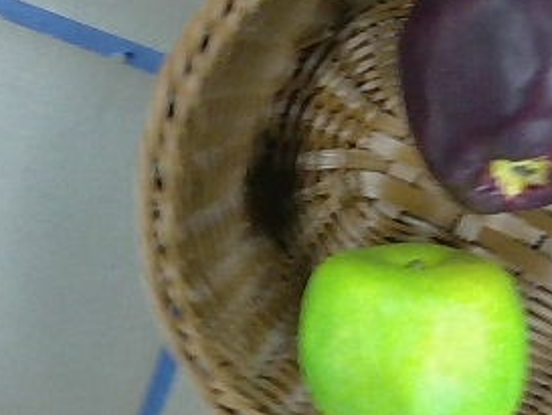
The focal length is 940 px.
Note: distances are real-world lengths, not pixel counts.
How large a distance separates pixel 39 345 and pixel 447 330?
198 mm

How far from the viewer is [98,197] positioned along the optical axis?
41.0 cm

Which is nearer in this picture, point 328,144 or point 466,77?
point 466,77

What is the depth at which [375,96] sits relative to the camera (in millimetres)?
373

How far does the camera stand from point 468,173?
0.986 ft

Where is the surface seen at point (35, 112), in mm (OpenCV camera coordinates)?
(-103, -41, 403)

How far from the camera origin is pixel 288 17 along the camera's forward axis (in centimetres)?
33.9

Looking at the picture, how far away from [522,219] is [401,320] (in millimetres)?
85

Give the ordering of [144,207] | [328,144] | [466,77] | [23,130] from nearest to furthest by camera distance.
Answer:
[466,77] < [144,207] < [328,144] < [23,130]

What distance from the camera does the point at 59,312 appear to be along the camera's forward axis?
16.71 inches

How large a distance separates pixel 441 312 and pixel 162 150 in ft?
0.36

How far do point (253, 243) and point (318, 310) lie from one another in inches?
2.02

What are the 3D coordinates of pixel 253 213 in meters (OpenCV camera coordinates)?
(-0.009, 0.002, 0.383)

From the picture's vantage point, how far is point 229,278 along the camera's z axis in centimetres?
36.8

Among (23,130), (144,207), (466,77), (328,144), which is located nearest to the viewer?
(466,77)

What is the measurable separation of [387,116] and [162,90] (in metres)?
0.10

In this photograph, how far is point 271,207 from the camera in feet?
1.27

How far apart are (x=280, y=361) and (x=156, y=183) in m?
0.09

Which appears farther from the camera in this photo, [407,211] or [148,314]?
[148,314]

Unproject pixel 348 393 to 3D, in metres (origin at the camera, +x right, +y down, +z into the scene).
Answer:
(0.026, 0.065, 0.333)

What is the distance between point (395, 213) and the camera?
38.3 cm

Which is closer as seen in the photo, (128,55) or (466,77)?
(466,77)

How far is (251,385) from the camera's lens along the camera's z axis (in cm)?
35.4
